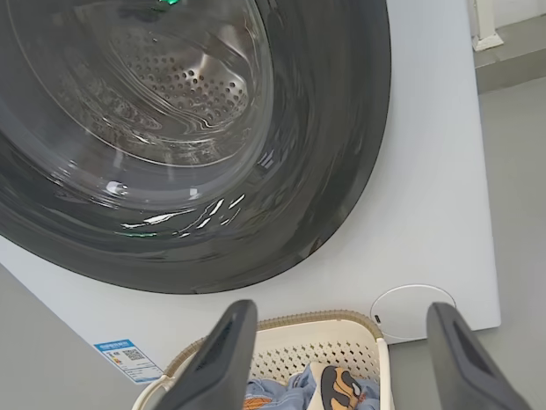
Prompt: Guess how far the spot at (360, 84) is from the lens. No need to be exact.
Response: 34 centimeters from the camera.

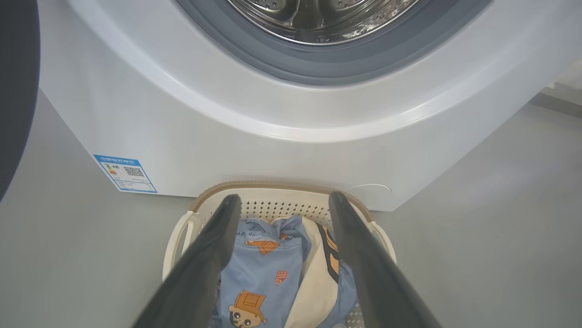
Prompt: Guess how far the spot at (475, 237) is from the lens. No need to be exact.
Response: 57 centimeters from the camera.

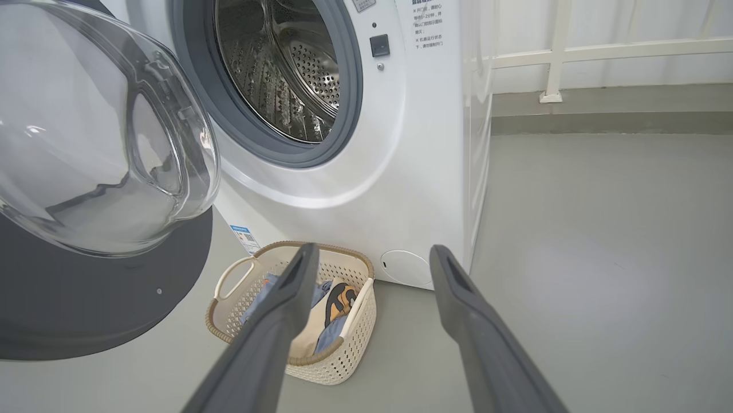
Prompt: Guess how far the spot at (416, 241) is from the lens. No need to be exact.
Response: 50 centimeters from the camera.

